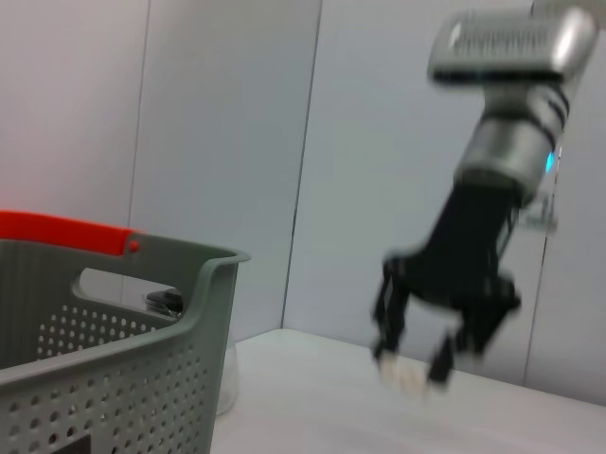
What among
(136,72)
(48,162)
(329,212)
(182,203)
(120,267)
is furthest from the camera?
(329,212)

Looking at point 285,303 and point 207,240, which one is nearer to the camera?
point 207,240

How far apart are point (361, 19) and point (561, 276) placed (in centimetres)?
50.4

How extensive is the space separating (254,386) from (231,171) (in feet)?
0.959

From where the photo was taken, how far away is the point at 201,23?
27.56 inches

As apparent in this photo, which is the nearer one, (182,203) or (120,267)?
(120,267)

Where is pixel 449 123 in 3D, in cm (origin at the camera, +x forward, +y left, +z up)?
(89.0, -23.4, 16.6)

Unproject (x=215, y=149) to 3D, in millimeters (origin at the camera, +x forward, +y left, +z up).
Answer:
(762, 108, 108)

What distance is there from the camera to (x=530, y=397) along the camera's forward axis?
0.791 metres

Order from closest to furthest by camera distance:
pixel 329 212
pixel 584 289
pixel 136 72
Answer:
pixel 136 72
pixel 584 289
pixel 329 212

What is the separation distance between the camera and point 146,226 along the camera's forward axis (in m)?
0.666

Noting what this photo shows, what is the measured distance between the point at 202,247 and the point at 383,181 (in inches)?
21.43

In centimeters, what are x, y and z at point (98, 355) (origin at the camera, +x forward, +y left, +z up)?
(26.5, 9.1, -5.7)

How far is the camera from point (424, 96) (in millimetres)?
903

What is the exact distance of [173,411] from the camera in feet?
1.123

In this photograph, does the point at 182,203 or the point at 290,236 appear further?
the point at 290,236

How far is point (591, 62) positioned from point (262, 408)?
0.650 meters

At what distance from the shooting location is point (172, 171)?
27.30 inches

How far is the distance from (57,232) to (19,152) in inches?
3.26

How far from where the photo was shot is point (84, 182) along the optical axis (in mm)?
580

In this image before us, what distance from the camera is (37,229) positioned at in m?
0.498

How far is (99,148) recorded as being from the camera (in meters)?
0.591

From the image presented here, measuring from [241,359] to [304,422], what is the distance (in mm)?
201
